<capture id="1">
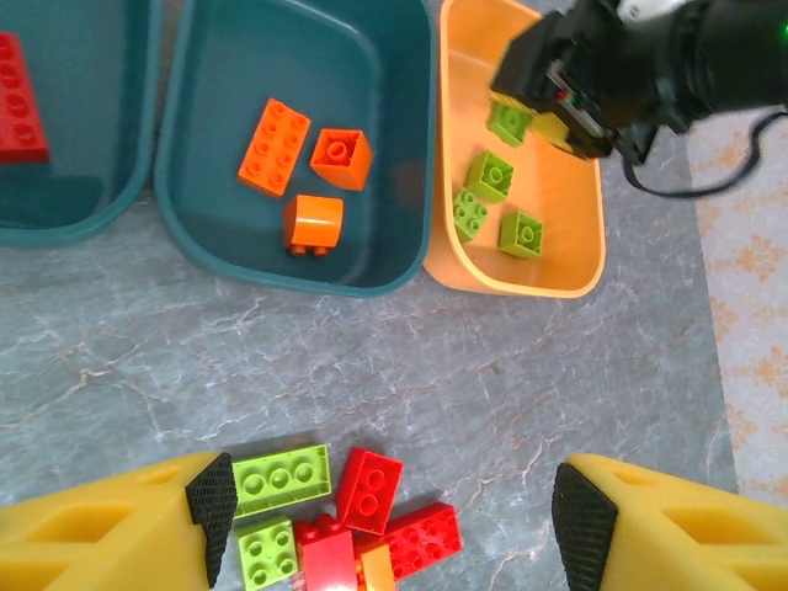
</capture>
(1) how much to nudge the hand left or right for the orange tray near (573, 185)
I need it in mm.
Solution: right 158 mm
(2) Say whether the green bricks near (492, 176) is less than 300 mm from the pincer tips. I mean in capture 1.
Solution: no
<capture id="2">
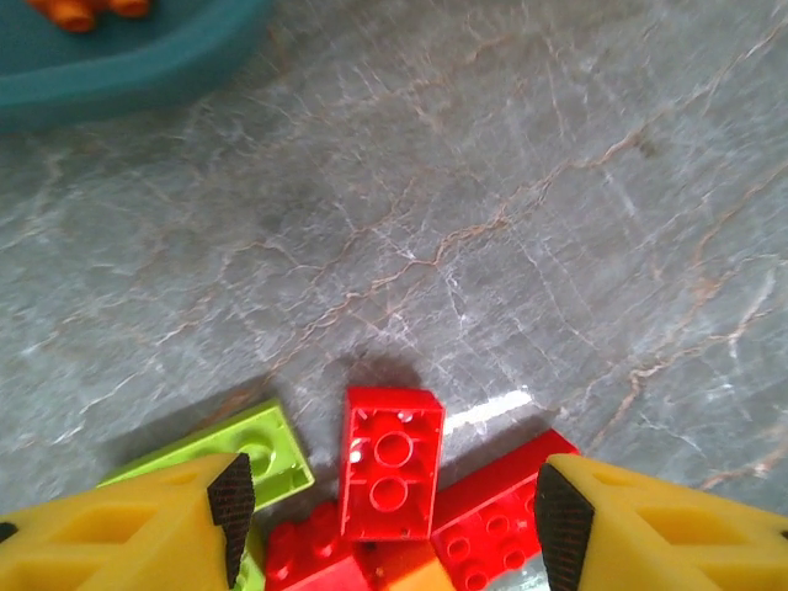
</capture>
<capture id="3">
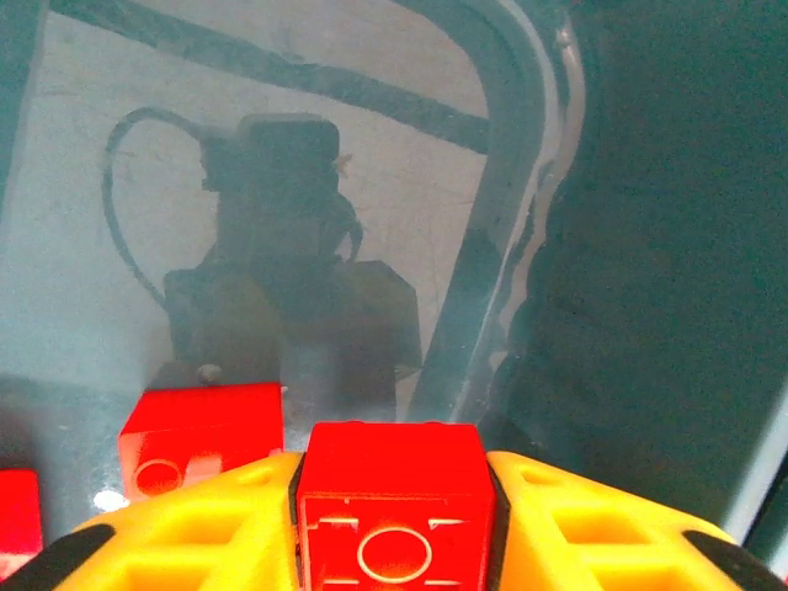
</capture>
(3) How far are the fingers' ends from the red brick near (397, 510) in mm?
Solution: around 20 mm
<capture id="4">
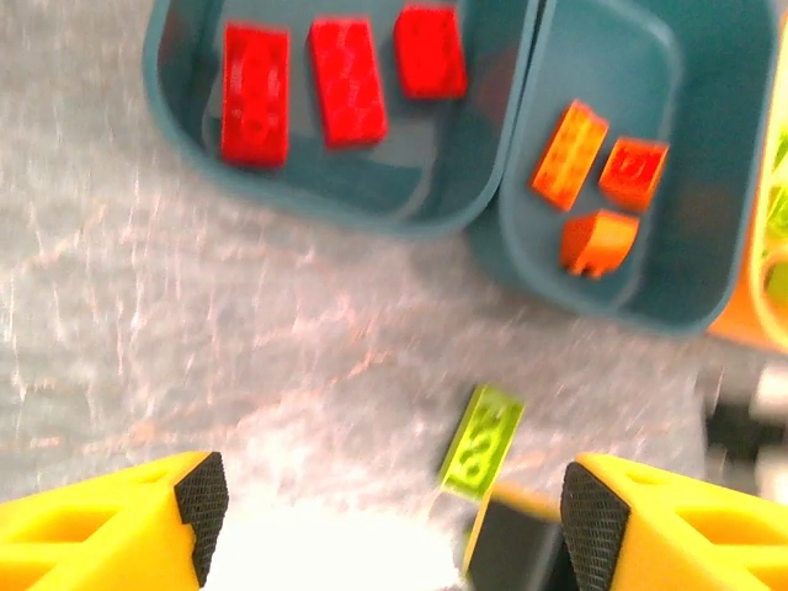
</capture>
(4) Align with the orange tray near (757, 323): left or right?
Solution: right
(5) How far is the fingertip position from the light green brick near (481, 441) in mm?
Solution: around 213 mm
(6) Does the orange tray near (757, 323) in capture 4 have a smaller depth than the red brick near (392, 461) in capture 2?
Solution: no
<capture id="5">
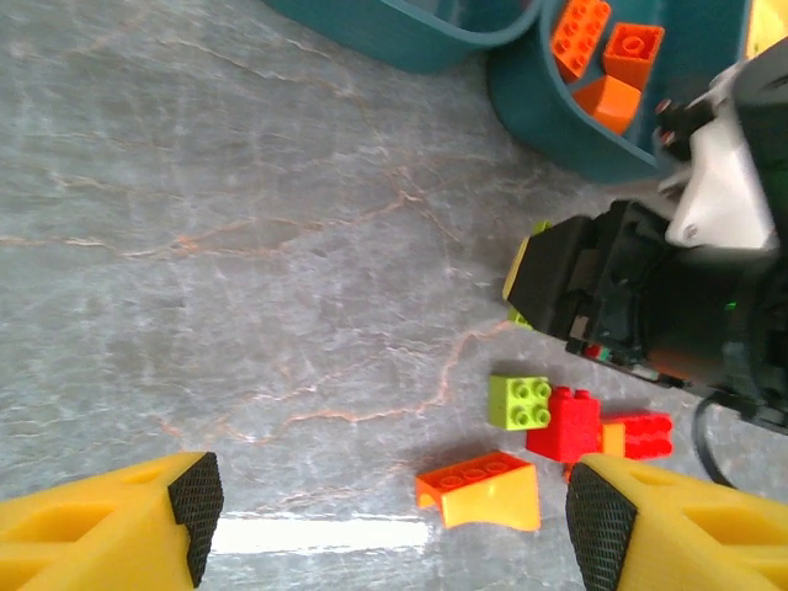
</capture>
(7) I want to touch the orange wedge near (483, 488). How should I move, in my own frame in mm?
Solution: right 50 mm, down 140 mm, forward 126 mm
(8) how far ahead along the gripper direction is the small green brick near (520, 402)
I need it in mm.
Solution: around 170 mm
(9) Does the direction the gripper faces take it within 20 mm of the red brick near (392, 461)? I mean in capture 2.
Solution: no
